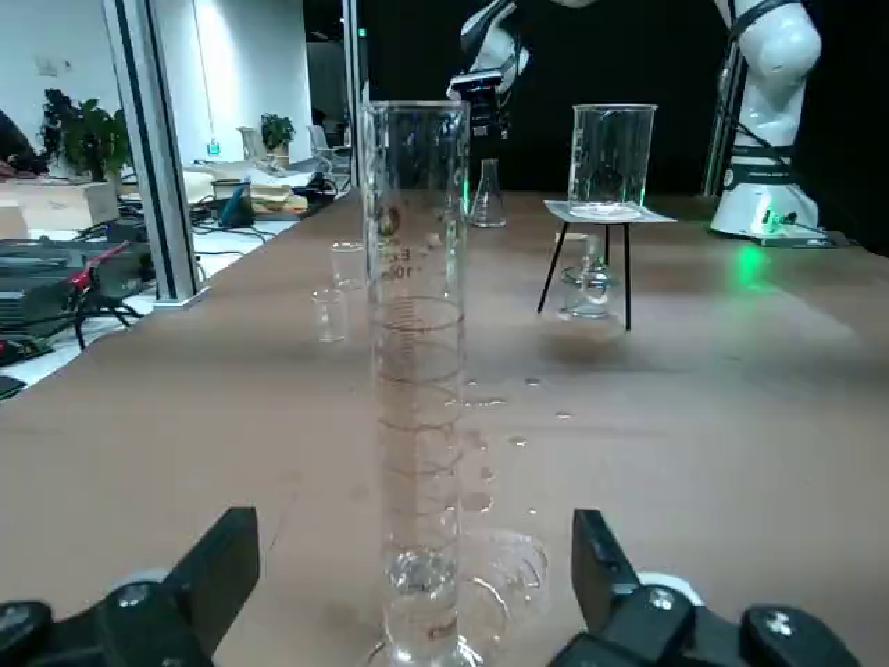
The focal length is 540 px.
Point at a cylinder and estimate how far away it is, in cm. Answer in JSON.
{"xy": [414, 186], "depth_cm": 14.9}
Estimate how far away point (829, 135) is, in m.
1.13
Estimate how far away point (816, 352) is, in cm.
58.6
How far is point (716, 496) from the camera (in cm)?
36.2
